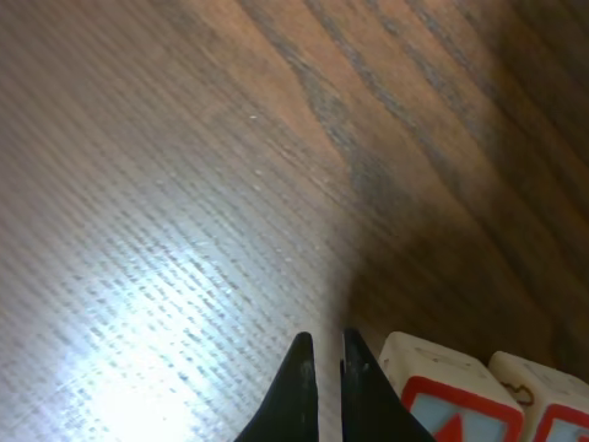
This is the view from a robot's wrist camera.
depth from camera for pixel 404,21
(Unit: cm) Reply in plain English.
I'd say 11.5 centimetres.
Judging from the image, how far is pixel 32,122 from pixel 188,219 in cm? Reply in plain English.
Close to 5.7 centimetres.
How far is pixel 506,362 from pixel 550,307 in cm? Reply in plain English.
I get 2.2 centimetres.
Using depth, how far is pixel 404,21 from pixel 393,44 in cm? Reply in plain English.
0.7 centimetres
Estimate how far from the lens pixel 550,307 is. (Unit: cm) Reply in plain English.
Its depth is about 11.6 centimetres.
